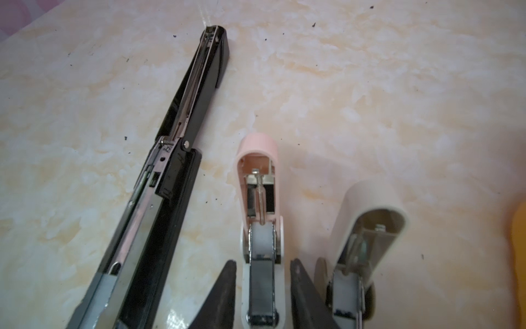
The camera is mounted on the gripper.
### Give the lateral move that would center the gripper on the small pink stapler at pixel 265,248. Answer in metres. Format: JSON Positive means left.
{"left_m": -0.004}

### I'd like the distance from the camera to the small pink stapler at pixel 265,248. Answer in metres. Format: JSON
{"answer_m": 0.115}

